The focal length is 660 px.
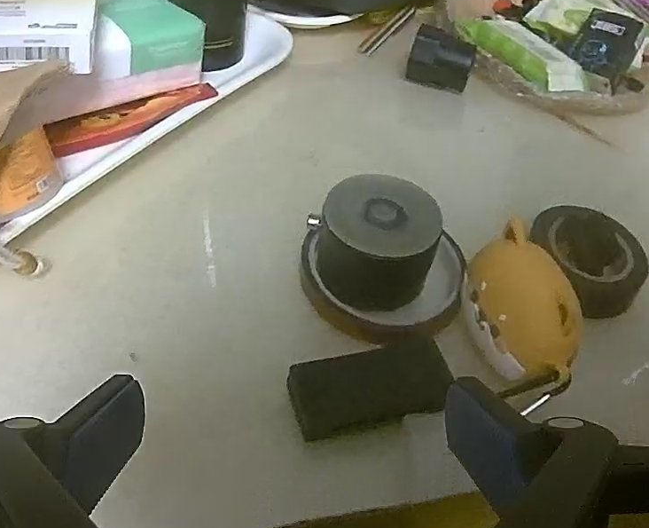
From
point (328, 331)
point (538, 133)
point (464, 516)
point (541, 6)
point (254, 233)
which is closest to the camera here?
point (464, 516)

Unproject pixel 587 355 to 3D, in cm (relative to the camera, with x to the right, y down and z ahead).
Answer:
(13.5, 4.7, 31.8)

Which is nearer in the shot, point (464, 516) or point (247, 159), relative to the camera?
point (464, 516)

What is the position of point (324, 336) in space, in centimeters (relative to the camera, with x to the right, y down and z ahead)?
(0.0, 3.4, 31.1)

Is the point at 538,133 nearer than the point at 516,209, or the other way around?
the point at 516,209

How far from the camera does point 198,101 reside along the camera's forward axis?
40.5 cm

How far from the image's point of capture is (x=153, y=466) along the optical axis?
0.829 ft

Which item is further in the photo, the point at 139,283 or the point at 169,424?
the point at 139,283

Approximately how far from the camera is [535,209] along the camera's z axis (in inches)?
15.68

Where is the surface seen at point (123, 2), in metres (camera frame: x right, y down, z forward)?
(-0.136, -0.177, 0.409)

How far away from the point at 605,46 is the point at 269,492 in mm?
442

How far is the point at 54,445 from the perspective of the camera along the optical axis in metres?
0.101

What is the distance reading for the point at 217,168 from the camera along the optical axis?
392 millimetres

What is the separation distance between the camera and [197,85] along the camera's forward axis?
42.8 cm

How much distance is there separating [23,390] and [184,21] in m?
0.259

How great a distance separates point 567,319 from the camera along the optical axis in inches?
10.51

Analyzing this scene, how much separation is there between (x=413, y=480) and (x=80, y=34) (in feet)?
0.906

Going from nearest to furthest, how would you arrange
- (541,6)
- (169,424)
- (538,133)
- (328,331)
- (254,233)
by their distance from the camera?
(169,424), (328,331), (254,233), (538,133), (541,6)

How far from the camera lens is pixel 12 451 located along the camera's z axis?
3.47 inches

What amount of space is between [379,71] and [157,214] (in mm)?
232

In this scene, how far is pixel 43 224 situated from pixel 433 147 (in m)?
0.252

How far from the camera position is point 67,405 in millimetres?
267

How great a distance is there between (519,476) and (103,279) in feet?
0.858
